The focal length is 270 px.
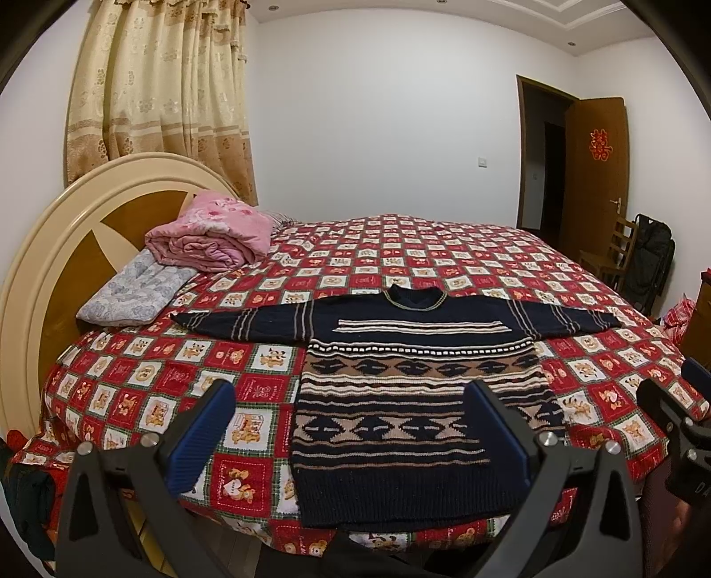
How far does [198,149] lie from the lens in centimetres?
120.2

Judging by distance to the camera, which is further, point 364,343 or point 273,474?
point 364,343

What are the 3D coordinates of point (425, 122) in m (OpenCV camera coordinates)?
(0.679, -1.568, 1.917)

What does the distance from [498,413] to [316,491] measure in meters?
0.294

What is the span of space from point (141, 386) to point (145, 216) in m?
0.803

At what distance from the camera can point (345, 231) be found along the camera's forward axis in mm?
1393

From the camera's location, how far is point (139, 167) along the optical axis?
0.759 meters

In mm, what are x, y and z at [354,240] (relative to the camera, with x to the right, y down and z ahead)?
(30, -286, 1232)

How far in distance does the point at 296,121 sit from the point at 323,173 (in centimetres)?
53.9

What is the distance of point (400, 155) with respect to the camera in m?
2.064

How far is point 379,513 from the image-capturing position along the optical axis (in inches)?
9.92

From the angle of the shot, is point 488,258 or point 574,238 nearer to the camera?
point 488,258

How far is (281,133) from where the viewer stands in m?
1.934

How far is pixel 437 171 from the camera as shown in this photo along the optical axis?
83.54 inches

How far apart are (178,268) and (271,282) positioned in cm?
42.1

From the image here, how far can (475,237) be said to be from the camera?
1286 mm

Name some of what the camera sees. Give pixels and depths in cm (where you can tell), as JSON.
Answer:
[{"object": "wooden chair", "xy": [613, 249]}, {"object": "red checked cover", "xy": [445, 258], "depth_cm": 99.3}, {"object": "grey pillow", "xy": [133, 289], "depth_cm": 72.4}, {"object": "black bag", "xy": [653, 262]}, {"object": "navy knit sweater", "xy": [413, 400], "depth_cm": 39.3}, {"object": "rolled pink quilt", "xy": [213, 236], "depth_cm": 91.3}]

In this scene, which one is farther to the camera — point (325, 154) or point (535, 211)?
point (535, 211)
